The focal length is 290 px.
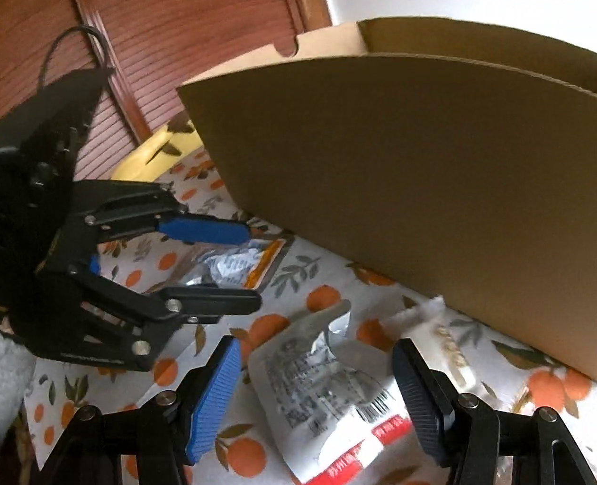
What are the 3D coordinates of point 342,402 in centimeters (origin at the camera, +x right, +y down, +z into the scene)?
(1.7, 6.3, 10.2)

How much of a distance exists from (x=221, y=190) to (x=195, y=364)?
0.187 metres

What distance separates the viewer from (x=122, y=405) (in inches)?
5.72

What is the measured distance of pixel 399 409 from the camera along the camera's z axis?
9.9 cm

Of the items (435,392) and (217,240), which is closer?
(435,392)

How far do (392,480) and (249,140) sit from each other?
18.5cm

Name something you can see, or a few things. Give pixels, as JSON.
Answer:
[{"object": "red-brown slatted door", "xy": [158, 23]}]

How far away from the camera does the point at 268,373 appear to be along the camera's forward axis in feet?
0.418

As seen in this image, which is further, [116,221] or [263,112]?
[116,221]

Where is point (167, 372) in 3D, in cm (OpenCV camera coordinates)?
(-8.3, 7.9, 15.7)

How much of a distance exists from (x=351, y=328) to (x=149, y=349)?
0.332 ft

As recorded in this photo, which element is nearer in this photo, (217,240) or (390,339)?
(390,339)

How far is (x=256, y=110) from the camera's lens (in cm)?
13.3

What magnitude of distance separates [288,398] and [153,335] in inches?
2.67

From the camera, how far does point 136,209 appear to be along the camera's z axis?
16.3 cm

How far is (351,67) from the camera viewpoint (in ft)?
0.267

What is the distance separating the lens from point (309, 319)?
14.8 centimetres

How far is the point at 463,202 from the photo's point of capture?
0.292 feet
